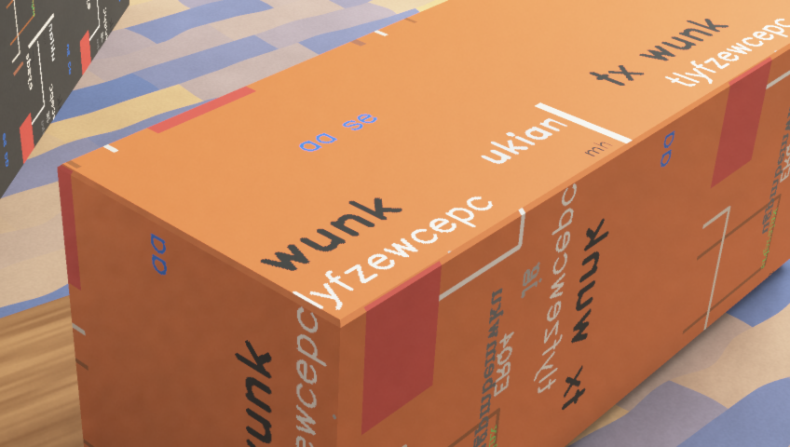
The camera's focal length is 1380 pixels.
Query: Is the separation between the spot at (x=552, y=419) and the camera under 17 cm? Return JSON.
Result: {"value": false}
Query: Compute the depth of the spot at (x=84, y=348) in camera coordinates. Give it in cm. Round it. Return JSON.
Result: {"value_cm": 28}
Query: Which one's further back, the spot at (x=387, y=419) or the spot at (x=725, y=94)? Return JSON.
Result: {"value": "spot at (x=725, y=94)"}
Query: Give me the direct distance from the spot at (x=84, y=348) to the spot at (x=465, y=279). Give it in cm. Round it. Return JSON.
Result: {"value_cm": 8}
Query: Now find how far the spot at (x=387, y=419) is from the spot at (x=271, y=256). Give it in cm. Round it. Return JSON.
Result: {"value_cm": 4}
